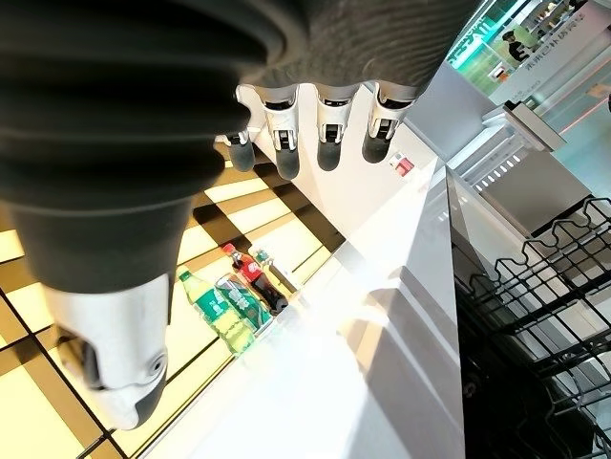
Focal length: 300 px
How far from the camera would you say the surface at (45, 316) is (cm)? No need to be exact. Answer: 48
Depth estimate for the surface at (415, 404), please. Give it in cm. No need to be exact. Answer: 10
Range to the surface at (410, 170) (cm)? No need to be exact. Answer: 94
